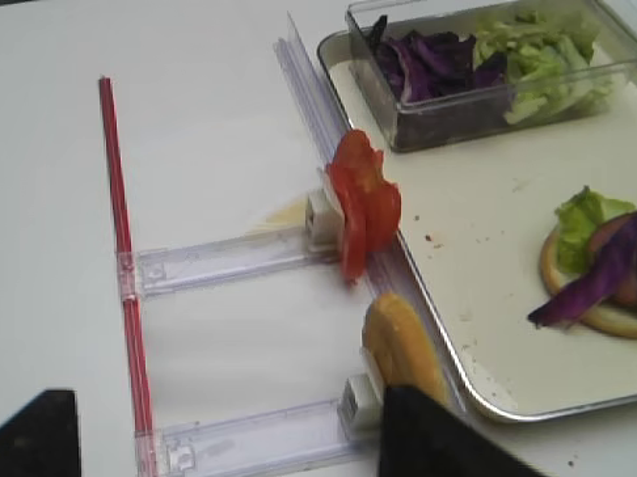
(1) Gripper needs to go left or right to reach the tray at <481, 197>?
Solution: right
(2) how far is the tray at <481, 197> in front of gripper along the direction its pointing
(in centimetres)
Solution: about 35.0 cm
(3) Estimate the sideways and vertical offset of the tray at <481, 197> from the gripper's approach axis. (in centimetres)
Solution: 18.6 cm right / 4.1 cm down
